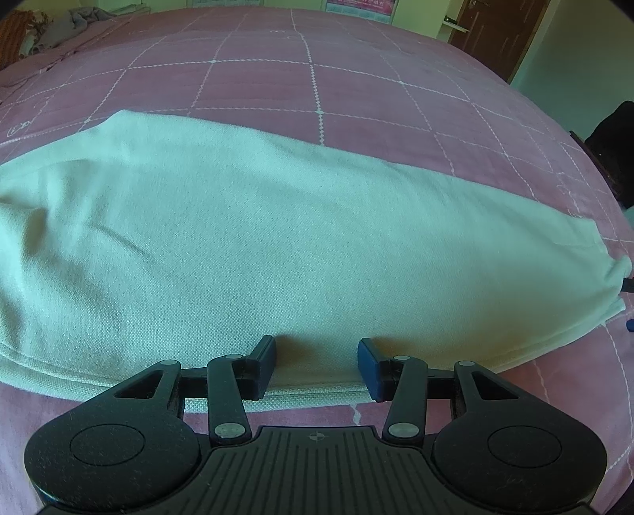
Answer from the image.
Query: depth check: the spot at pixel (338, 222) vs the pink checked bedspread at (317, 79), which is farther
Result: the pink checked bedspread at (317, 79)
Query: How far is the spot at pixel (323, 340) located from the pink checked bedspread at (317, 79)?
Result: Just about 37.6 cm.
Query: What's the distance from my viewpoint to the spot at pixel (104, 282)?
Result: Somewhere near 15.7 cm.
Query: Estimate the true distance between the spot at pixel (378, 336) and the spot at pixel (142, 235).
Result: About 17.0 cm apart.
